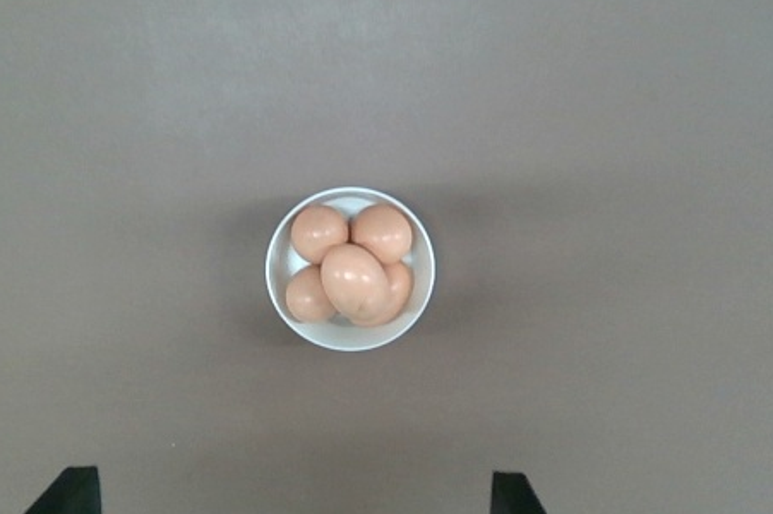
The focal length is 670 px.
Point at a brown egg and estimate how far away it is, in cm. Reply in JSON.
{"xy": [319, 228], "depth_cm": 45.8}
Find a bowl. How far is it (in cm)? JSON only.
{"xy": [335, 334], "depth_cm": 48.6}
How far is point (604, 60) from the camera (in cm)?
48.6
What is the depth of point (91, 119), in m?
0.49
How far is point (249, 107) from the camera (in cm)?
49.1
